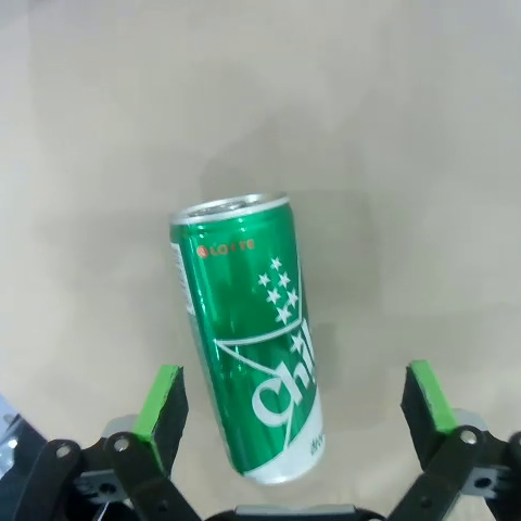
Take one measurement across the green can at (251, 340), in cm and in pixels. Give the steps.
Actual size ≈ 4.7 cm
Edge pixels: (199, 350), (309, 330)
Apparent size = √((309 - 199)² + (350 - 330)²) = 112 px
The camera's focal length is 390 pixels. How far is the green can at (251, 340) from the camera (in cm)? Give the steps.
Distance = focal length · actual size / apparent size = 390 · 4.7 / 112 = 16.4 cm
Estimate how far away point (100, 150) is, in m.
0.177
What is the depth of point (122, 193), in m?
0.183
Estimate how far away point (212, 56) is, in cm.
16.3
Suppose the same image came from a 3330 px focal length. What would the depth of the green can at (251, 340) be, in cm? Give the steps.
Distance = focal length · actual size / apparent size = 3330 · 4.7 / 112 = 139.7 cm
